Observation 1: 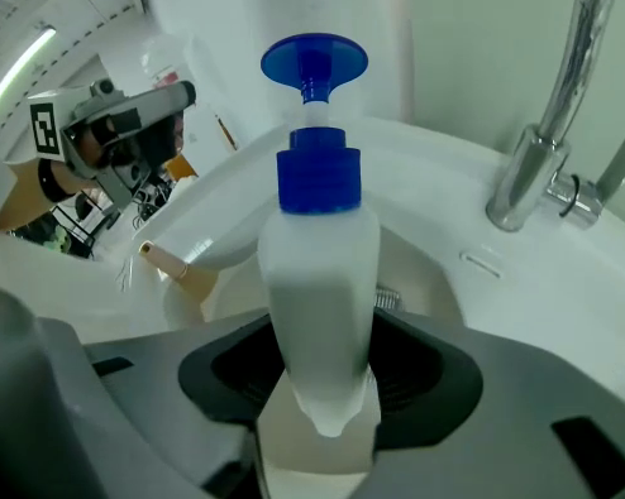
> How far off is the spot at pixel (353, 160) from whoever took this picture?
roughly 0.057 m
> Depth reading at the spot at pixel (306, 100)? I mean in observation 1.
roughly 0.055 m
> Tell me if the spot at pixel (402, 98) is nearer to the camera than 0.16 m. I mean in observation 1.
no
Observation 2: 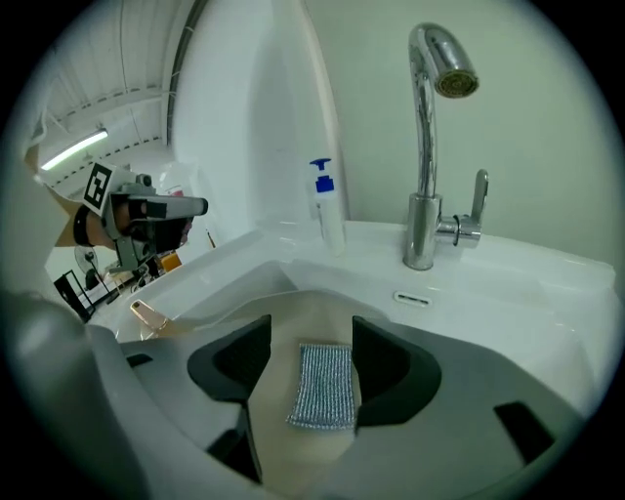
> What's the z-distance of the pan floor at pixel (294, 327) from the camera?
roughly 0.247 m
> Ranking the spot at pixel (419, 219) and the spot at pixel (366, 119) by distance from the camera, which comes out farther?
the spot at pixel (366, 119)
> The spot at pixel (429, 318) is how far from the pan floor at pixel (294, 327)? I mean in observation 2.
roughly 0.219 m
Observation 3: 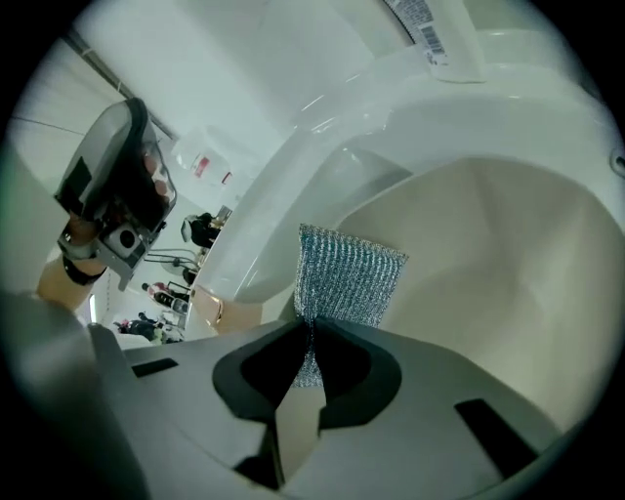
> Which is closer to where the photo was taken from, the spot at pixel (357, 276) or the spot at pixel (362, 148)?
the spot at pixel (357, 276)
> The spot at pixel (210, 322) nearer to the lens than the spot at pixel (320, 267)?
no
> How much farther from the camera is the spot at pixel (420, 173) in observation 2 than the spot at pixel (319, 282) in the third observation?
0.044 m
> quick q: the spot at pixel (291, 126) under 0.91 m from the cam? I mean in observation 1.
yes
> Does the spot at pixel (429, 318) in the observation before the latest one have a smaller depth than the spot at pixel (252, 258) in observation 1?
yes
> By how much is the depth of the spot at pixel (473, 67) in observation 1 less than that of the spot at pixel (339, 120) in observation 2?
0.194 m
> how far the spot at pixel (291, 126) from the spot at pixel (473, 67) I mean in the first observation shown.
roughly 0.416 m
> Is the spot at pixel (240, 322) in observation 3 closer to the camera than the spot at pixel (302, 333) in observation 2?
yes
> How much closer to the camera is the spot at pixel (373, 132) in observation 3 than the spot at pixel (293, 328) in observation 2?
0.112 m
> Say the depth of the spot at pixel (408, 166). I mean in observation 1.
roughly 0.229 m
